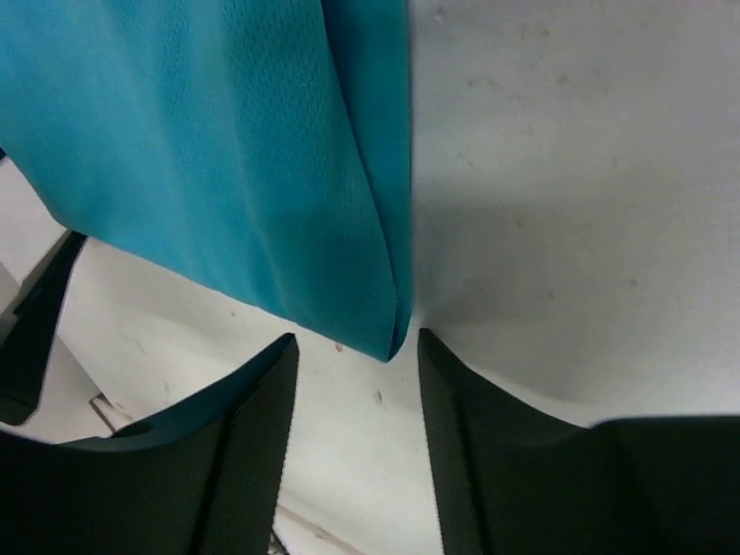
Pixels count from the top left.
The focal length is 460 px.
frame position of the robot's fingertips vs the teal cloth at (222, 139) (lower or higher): Lower.
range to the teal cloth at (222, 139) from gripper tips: 75 millimeters.
